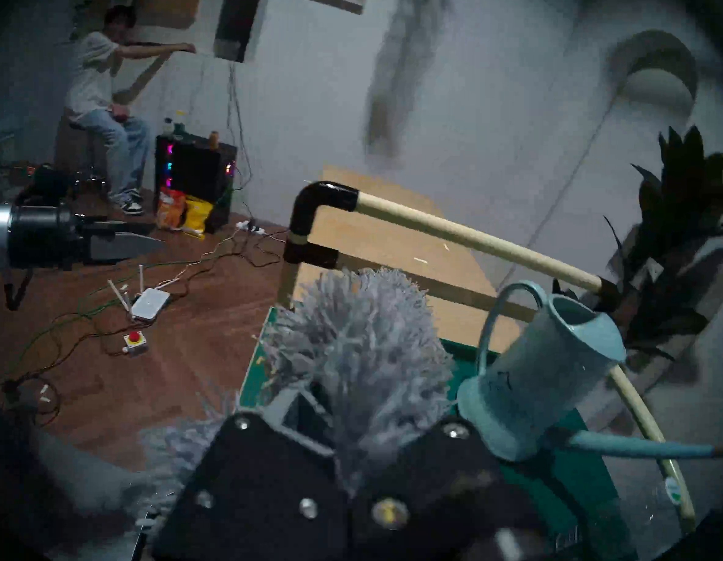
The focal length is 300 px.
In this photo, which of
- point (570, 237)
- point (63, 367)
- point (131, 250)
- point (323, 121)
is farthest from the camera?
point (323, 121)

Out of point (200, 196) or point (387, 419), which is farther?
point (200, 196)

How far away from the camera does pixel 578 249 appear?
5.620ft

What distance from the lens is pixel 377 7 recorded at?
5.369 feet

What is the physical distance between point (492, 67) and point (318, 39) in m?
1.185

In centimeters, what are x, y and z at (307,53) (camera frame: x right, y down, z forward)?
(-33.9, -147.4, 176.6)

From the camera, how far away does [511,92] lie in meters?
1.954

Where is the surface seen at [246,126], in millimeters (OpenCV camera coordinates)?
(-807, -1088, 1987)

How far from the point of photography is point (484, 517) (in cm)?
5.1

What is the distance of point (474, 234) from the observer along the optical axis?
16.74 inches

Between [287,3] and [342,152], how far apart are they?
103.1cm

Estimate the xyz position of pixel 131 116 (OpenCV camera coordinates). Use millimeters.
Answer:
(-1585, -1142, 1744)

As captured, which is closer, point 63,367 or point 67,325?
point 63,367

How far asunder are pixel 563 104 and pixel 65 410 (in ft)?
10.068

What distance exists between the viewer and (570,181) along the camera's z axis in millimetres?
1894

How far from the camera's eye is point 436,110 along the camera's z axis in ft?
6.623

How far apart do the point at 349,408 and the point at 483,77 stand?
8.084ft

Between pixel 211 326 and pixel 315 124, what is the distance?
152.4 cm

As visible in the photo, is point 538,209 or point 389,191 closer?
point 389,191

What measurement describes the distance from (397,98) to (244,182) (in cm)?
127.6

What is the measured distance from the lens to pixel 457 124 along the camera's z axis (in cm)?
207.5

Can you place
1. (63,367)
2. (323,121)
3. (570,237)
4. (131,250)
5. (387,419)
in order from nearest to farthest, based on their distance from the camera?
(387,419) → (131,250) → (63,367) → (570,237) → (323,121)

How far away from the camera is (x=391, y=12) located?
1655 mm
